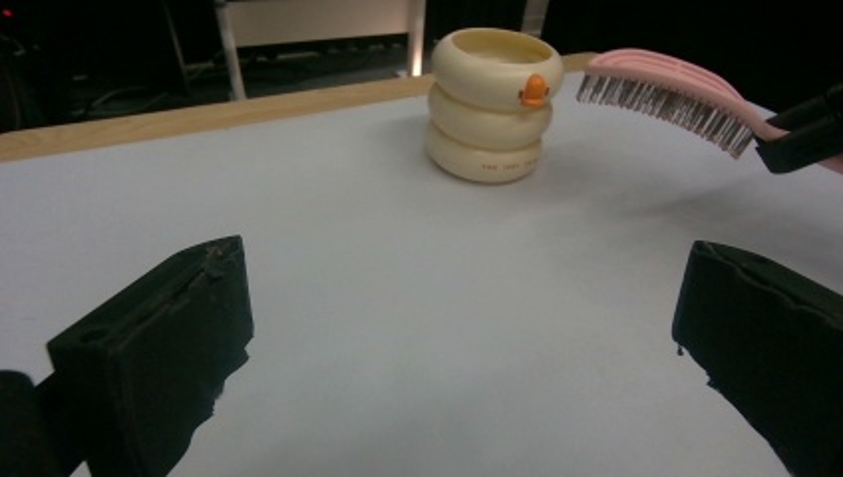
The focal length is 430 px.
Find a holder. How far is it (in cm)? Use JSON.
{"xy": [492, 102], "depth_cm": 31.1}
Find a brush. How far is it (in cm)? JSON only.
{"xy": [669, 96], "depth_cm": 28.0}
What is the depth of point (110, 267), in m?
0.26
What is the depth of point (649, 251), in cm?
31.6
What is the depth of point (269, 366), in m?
0.22
